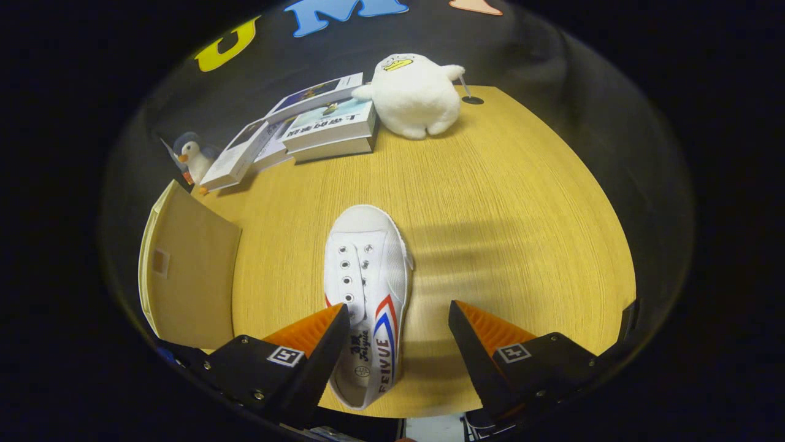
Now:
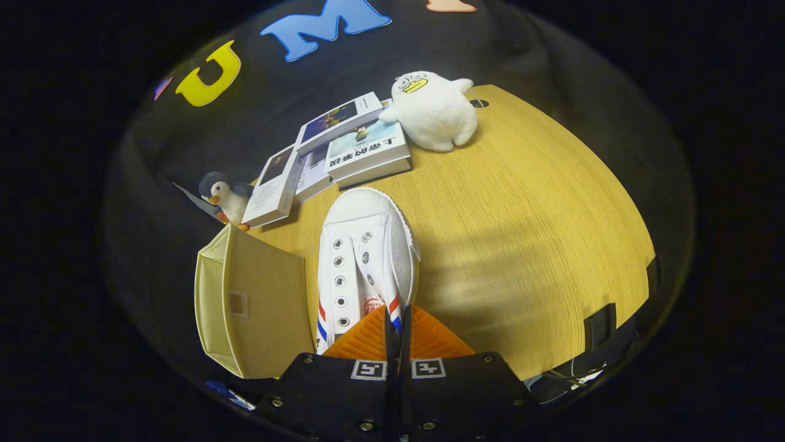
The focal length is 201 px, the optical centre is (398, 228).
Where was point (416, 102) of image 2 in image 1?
[393, 81]
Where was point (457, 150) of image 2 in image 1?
[429, 140]
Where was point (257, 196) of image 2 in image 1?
[220, 160]
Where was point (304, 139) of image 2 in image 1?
[278, 108]
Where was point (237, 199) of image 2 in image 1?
[202, 160]
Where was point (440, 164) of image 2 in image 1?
[405, 151]
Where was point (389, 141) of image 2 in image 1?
[351, 117]
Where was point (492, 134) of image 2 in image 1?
[475, 130]
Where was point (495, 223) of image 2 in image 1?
[446, 224]
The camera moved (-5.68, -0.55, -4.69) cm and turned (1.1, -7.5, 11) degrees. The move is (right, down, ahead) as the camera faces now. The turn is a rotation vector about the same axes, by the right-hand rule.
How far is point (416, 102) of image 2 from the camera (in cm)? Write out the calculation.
Same point in image 1: (393, 81)
Lens distortion: too large to triangulate
Depth by eye ≈ 29.1 cm
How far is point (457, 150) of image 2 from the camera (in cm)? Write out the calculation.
Same point in image 1: (429, 140)
Lens distortion: too large to triangulate
Depth by eye ≈ 36.2 cm
